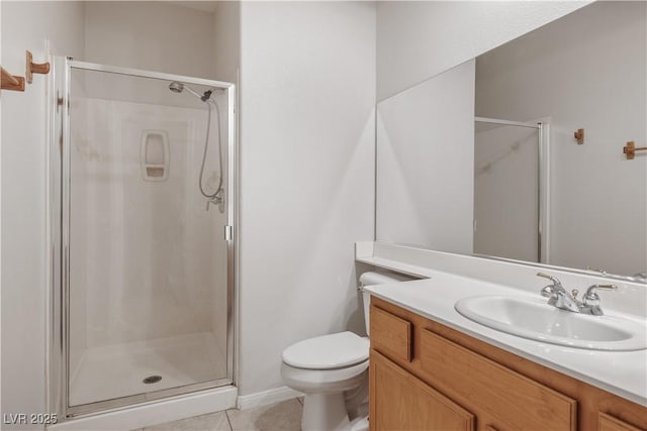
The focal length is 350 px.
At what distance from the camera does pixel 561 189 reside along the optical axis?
4.42ft

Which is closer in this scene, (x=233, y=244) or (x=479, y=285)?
(x=479, y=285)

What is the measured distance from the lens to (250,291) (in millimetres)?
2035

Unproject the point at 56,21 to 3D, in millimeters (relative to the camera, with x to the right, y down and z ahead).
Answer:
(-1397, -1014, 1825)

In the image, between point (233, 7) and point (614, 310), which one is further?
point (233, 7)

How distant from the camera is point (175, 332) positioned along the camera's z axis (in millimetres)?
2312

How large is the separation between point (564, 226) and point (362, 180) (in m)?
1.25

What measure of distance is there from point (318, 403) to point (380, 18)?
7.74 ft

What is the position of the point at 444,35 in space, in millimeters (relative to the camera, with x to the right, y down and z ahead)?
(640, -953, 1852)

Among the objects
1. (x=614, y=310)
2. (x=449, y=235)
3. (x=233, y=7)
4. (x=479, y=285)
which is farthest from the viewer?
(x=233, y=7)

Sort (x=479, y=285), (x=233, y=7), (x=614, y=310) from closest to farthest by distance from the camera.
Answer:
(x=614, y=310) < (x=479, y=285) < (x=233, y=7)

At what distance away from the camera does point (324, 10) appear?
2.21 m

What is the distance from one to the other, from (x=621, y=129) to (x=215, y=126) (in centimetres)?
192

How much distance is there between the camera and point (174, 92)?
2029 millimetres

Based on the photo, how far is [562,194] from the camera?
52.9 inches

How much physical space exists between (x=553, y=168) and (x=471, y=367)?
2.87 feet

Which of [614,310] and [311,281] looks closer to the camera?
[614,310]

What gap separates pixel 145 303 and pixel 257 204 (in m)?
1.07

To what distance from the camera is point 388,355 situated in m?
1.36

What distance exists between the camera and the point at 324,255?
88.4 inches

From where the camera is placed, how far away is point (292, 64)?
2.13 meters

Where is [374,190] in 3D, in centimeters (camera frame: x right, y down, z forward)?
(35, -17, 241)

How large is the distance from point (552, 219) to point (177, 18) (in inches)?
119
